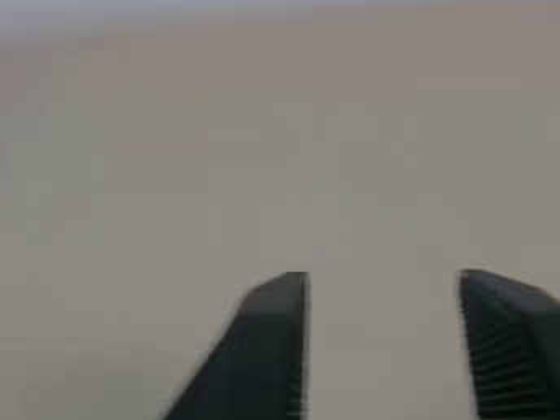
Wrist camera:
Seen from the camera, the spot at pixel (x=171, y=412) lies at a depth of 7 cm.
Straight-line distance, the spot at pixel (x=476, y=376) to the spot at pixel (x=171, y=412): 4 cm.
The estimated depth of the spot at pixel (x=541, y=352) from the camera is 7 cm.
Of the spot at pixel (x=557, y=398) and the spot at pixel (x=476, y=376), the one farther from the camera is the spot at pixel (x=476, y=376).
